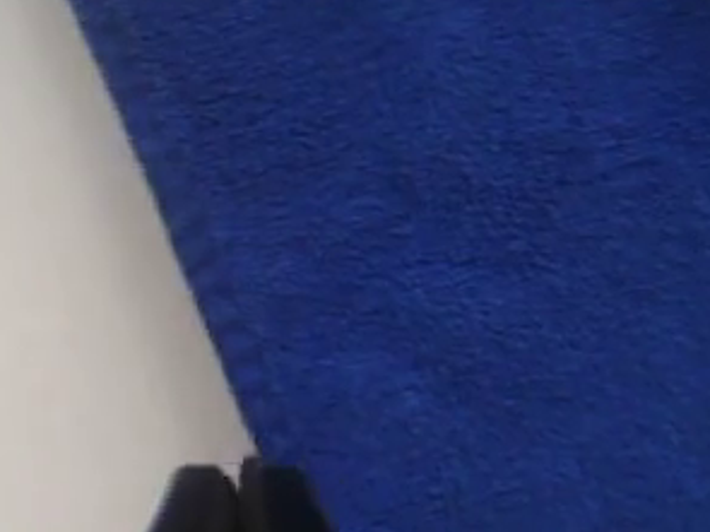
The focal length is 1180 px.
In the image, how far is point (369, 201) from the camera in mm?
157

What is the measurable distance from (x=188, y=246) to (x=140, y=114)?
0.062 ft

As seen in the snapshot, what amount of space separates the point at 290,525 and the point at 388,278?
0.06 m

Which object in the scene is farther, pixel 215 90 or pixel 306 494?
pixel 215 90

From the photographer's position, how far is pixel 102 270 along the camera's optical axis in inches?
6.39

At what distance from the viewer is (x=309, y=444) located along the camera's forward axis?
15.4 centimetres

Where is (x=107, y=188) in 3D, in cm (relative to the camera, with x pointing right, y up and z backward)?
(-3.4, 1.1, -16.2)

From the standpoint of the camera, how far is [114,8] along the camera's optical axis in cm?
15.4

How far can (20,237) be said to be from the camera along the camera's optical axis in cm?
16.2

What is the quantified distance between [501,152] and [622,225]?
1.8 centimetres

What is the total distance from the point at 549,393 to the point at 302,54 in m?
0.06

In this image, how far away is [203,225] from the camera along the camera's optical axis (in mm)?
154

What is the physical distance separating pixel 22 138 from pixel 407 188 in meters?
0.05

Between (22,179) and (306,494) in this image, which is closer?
(306,494)

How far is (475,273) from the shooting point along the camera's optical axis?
159 millimetres

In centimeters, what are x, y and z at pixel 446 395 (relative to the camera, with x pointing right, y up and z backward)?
(1.2, -1.7, -15.8)

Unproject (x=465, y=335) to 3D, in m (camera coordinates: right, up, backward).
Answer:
(0.014, -0.009, -0.159)

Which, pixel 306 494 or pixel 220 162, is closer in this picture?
pixel 306 494

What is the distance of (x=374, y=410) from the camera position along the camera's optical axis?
0.16 m

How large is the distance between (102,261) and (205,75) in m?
0.03

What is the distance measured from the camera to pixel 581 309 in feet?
0.53
